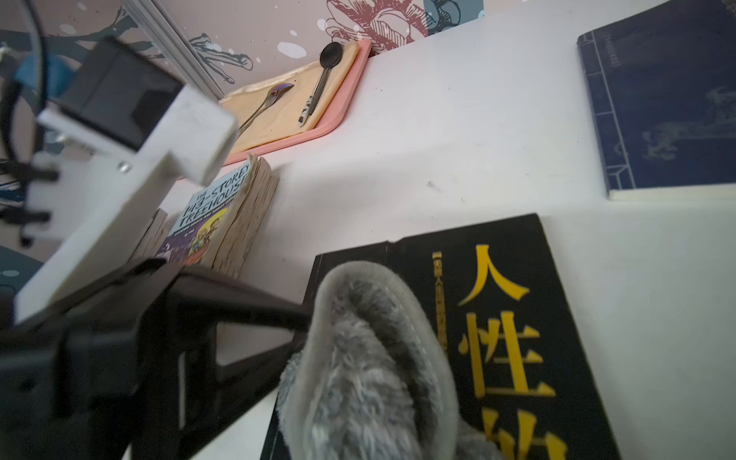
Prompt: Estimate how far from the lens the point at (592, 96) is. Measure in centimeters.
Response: Estimated at 16.7 centimeters.

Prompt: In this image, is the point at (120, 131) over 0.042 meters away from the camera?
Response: Yep.

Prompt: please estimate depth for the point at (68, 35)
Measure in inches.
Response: Estimated at 21.0 inches.

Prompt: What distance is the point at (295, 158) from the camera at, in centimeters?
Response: Maybe 31.3 centimeters.

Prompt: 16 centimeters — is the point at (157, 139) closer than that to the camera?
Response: Yep.

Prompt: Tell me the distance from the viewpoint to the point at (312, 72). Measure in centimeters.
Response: Around 44.4 centimeters.

